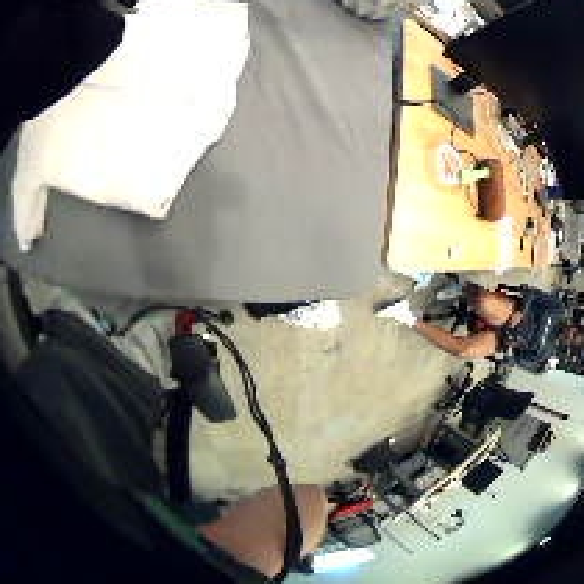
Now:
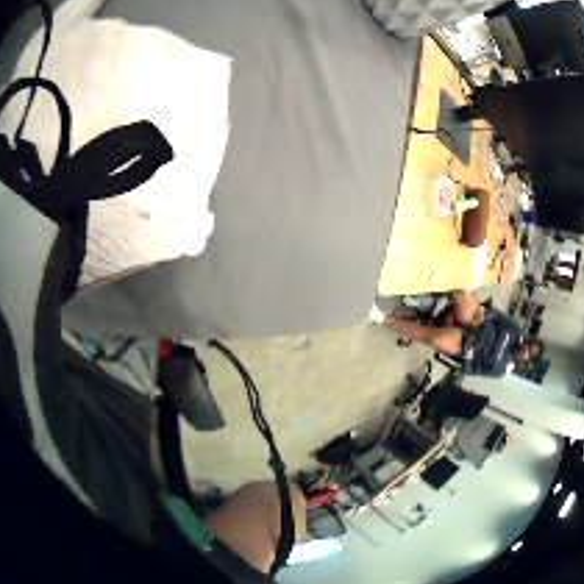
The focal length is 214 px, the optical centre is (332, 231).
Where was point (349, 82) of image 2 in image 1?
[325, 64]
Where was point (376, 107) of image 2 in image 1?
[355, 82]
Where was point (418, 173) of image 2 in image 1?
[417, 144]
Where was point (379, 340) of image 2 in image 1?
[413, 342]
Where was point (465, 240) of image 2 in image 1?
[483, 214]
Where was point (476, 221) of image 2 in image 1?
[492, 192]
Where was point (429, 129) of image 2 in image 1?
[421, 101]
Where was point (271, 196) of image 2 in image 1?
[261, 159]
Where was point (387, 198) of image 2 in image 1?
[379, 163]
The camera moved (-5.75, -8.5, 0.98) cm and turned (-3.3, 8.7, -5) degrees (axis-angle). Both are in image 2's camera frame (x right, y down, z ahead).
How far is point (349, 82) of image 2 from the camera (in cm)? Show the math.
In image 1: (325, 64)
Lens distortion: too large to triangulate
Estimated depth ≈ 28.6 cm
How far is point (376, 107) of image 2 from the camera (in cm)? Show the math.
In image 1: (355, 82)
Lens distortion: too large to triangulate
Estimated depth ≈ 32.2 cm
